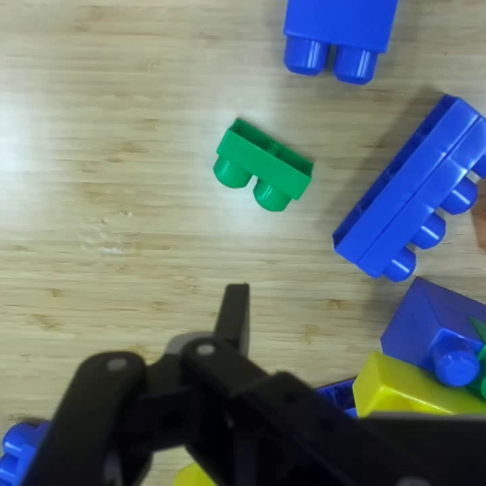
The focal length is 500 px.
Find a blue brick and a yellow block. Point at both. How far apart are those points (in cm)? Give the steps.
Blue brick: pixel (347, 24), depth ≈ 29.0 cm
Yellow block: pixel (395, 387), depth ≈ 28.7 cm
Difference in the image plane ≈ 21.3 cm
Depth difference = 29.0 - 28.7 = 0.3 cm
Distance = √(difference in the image plane² + depth difference²) = √(21.3² + 0.3²) = 21.3 cm
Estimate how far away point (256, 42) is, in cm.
32.4
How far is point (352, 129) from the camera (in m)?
0.34
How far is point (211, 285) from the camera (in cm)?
39.1
